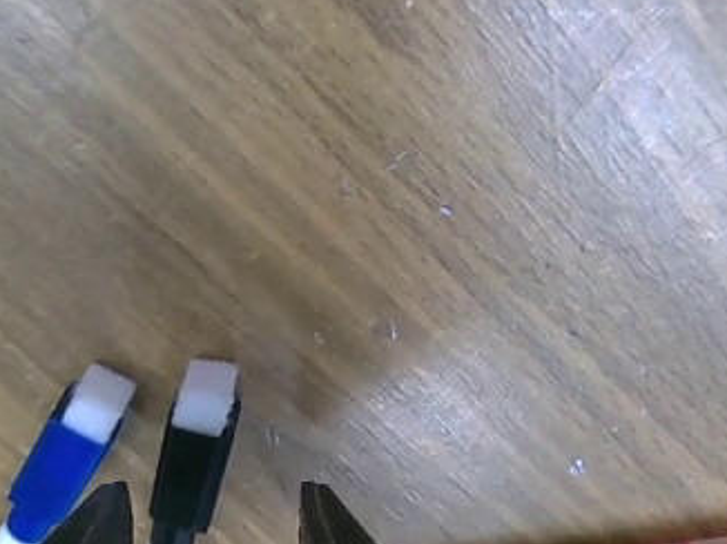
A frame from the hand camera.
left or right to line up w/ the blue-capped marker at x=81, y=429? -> Left
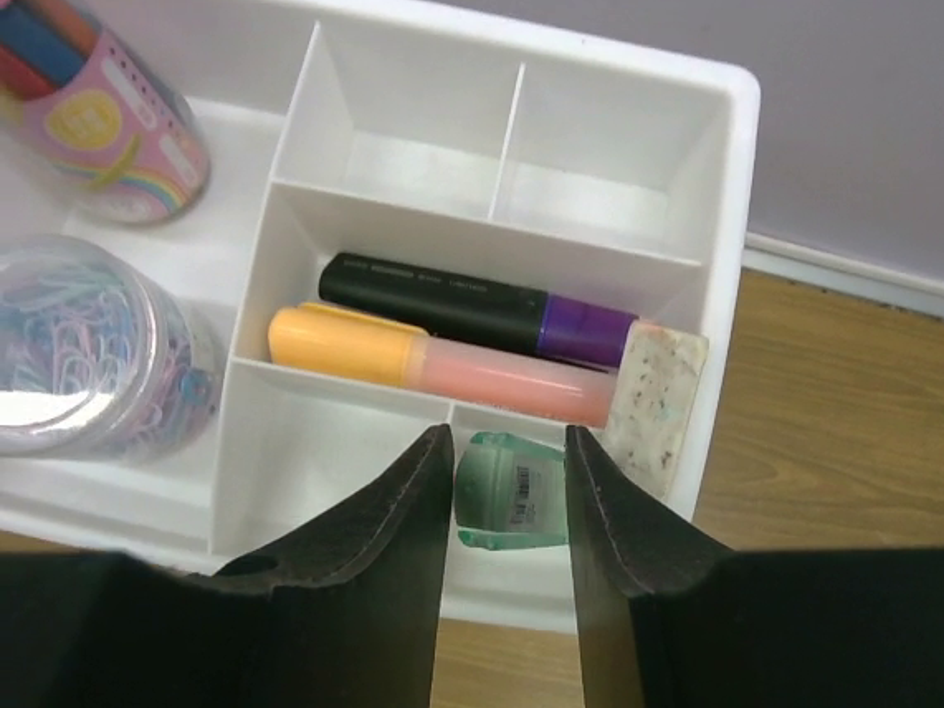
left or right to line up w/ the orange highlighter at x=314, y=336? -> Left
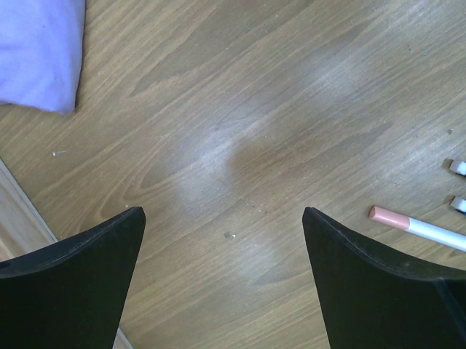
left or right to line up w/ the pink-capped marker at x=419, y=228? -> Right
